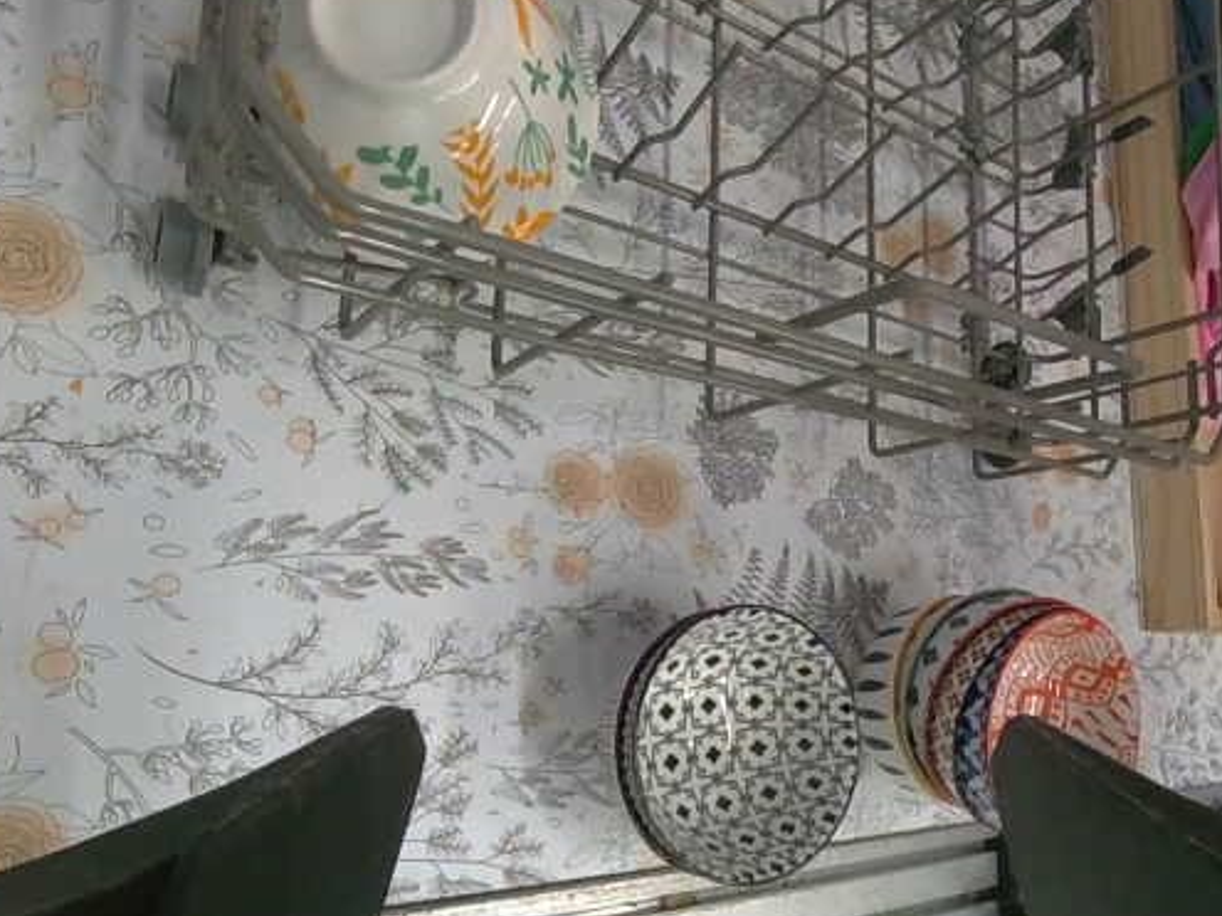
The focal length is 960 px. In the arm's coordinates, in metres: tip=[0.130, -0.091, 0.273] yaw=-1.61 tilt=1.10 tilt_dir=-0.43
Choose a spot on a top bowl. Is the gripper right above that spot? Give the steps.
Top bowl: pixel (438, 87)
Going straight down, the gripper lands at: (288, 672)
Error right in the image: about 0.009 m
Error up in the image: about 0.181 m
Image right, in the arm's axes = (cos(yaw), sin(yaw)) = (cos(-1.61), sin(-1.61)) = (-0.039, -0.999)
Image up, in the arm's axes = (-sin(yaw), cos(yaw)) = (0.999, -0.039)
Move = error right * image right + error up * image up = 0.009 * (-0.039, -0.999) + 0.181 * (0.999, -0.039) = (0.180, -0.016) m
Goal = tip + move = (0.130, -0.091) + (0.180, -0.016) = (0.310, -0.107) m
Distance to move = sqrt(0.180^2 + (-0.016)^2) = 0.181 m
Lined up (within 0.02 m)? 0.181 >= 0.02, so no
